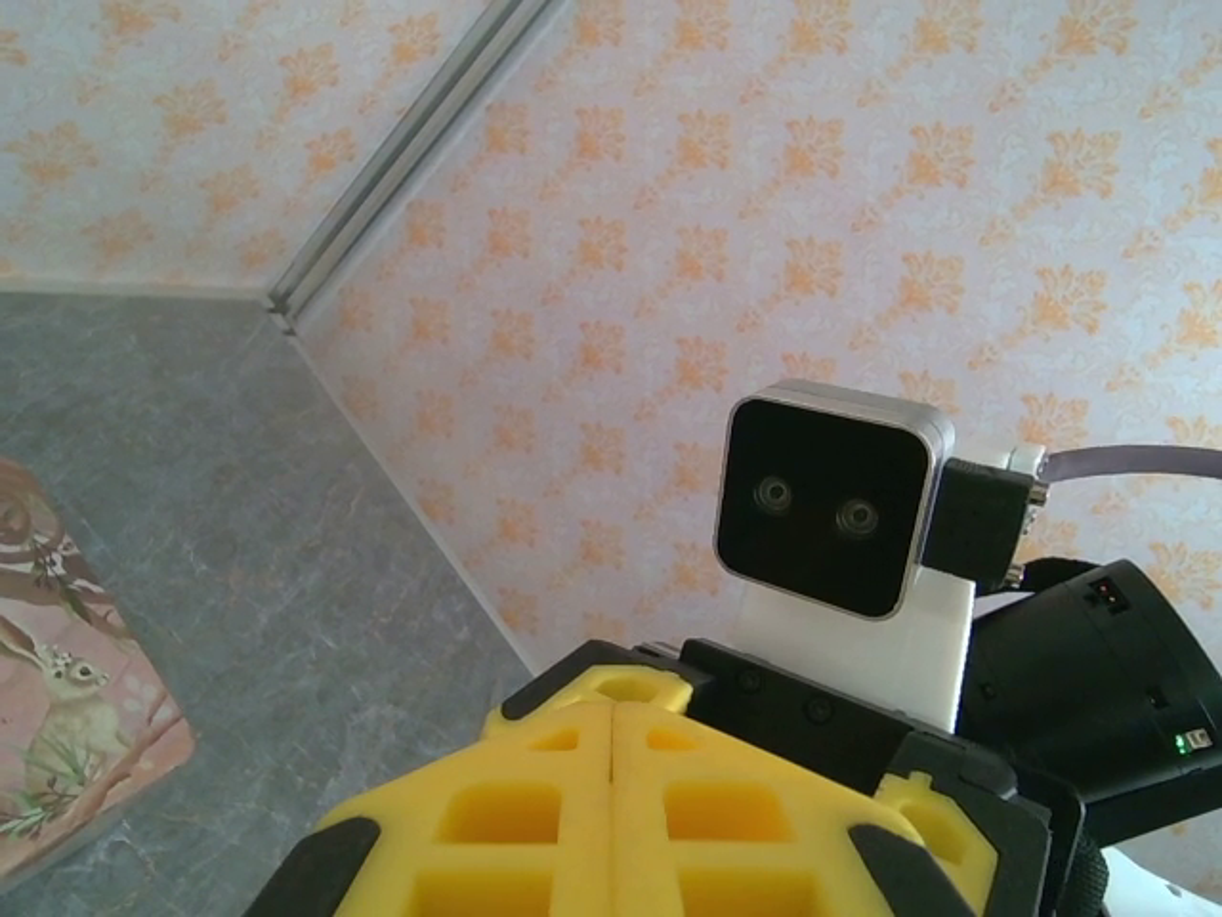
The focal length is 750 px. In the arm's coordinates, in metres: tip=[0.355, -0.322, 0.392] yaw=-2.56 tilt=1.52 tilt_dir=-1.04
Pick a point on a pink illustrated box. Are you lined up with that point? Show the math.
Pink illustrated box: pixel (58, 698)
Going straight down, the gripper lands: below the picture
Gap right in the picture ≈ -0.049 m
Gap up in the picture ≈ 0.157 m
Picture right, in the arm's axes = (cos(yaw), sin(yaw)) = (cos(-2.56), sin(-2.56)) = (-0.836, -0.549)
Picture up, in the arm's axes = (-sin(yaw), cos(yaw)) = (0.549, -0.836)
Move = gap right * picture right + gap up * picture up = -0.049 * (-0.836, -0.549) + 0.157 * (0.549, -0.836) = (0.127, -0.104) m
Target = tip + move = (0.355, -0.322) + (0.127, -0.104) = (0.482, -0.426) m
Length of the move = sqrt(0.127^2 + (-0.104)^2) = 0.164 m
Lined up (within 0.02 m)? 0.164 >= 0.02, so no
